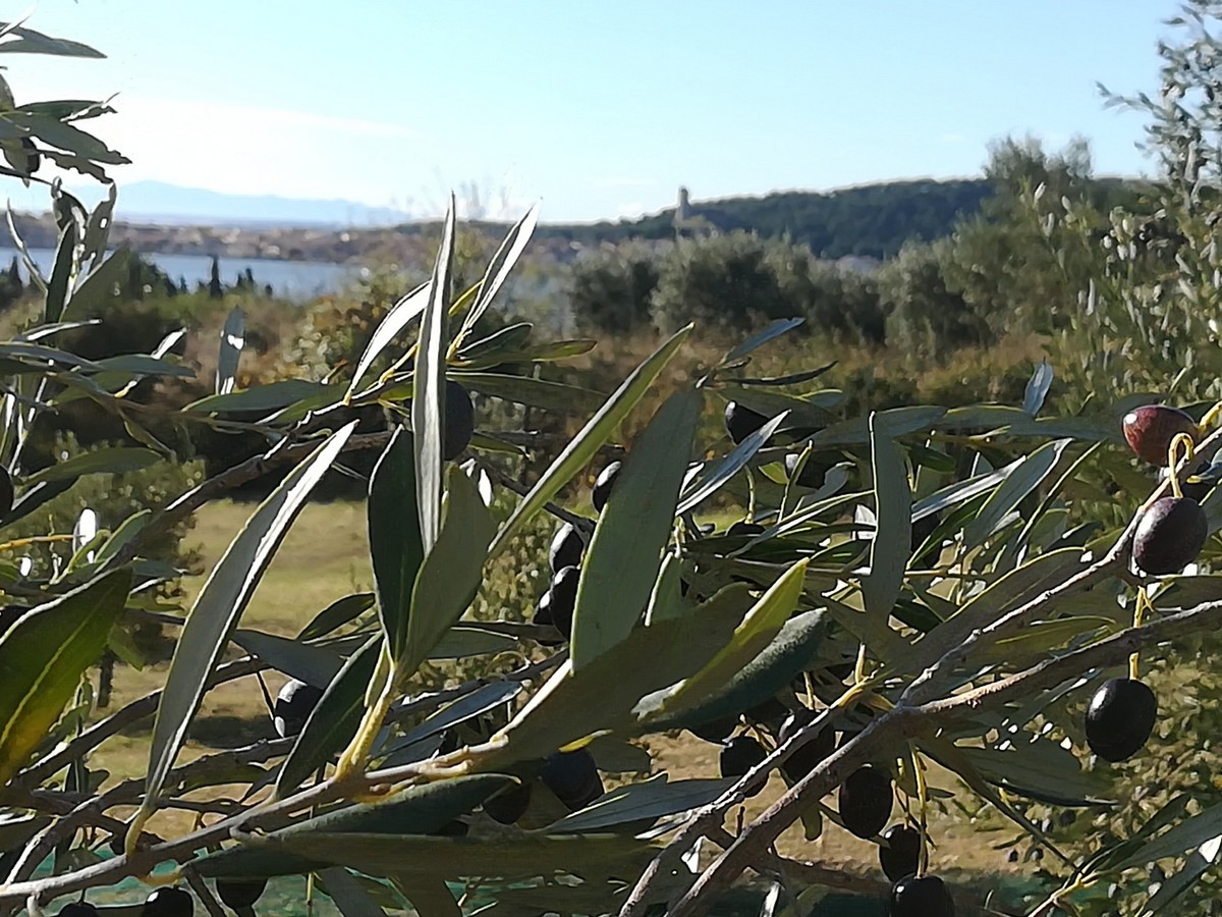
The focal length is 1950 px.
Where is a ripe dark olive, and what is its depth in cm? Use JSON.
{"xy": [1120, 719], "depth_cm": 42.9}
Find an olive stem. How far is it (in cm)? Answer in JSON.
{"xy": [923, 811], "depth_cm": 42.6}
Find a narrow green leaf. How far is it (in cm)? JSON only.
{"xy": [226, 607], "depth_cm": 33.1}
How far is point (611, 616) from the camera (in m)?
0.304
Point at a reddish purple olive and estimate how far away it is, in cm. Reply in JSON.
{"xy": [866, 801], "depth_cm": 45.3}
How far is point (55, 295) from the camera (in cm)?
58.4
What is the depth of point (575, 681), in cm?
29.2
